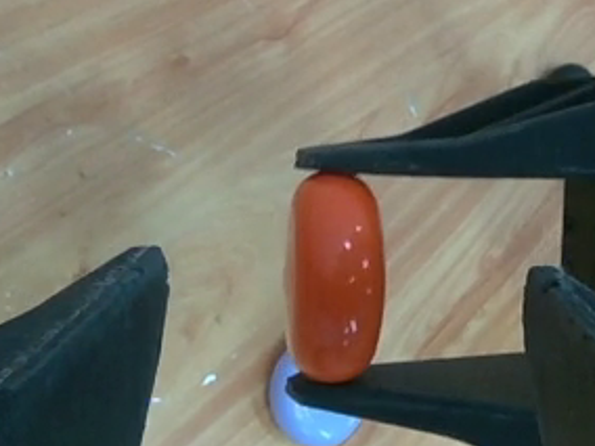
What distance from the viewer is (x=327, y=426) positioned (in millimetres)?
372

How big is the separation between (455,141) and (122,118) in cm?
20.6

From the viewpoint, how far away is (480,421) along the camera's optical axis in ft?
0.585

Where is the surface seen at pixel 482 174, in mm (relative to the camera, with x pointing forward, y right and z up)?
(173, 40, 10)

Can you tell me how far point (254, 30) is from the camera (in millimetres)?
395

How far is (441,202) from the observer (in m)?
0.460

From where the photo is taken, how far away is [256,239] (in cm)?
38.3

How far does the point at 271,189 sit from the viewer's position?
391 millimetres

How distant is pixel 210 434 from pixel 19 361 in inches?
10.75

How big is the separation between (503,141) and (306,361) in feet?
0.212

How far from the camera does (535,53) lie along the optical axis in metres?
0.533

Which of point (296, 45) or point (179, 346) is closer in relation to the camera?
point (179, 346)

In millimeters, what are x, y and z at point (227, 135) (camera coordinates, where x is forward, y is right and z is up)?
(379, -32, 41)

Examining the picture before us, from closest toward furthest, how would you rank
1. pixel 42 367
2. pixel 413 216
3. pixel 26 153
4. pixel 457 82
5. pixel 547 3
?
1. pixel 42 367
2. pixel 26 153
3. pixel 413 216
4. pixel 457 82
5. pixel 547 3

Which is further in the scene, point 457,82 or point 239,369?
point 457,82

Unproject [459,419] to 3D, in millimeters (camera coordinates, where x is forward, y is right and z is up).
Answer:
(180, 36, -43)

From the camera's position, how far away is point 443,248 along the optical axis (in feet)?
1.497

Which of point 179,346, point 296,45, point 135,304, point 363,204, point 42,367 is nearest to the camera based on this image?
point 42,367

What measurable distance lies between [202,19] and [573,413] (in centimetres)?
30.4

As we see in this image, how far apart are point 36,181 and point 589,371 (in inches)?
10.38

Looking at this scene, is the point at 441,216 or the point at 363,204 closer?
the point at 363,204

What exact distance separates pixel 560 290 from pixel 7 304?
0.241 meters

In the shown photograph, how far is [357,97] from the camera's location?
16.98 inches
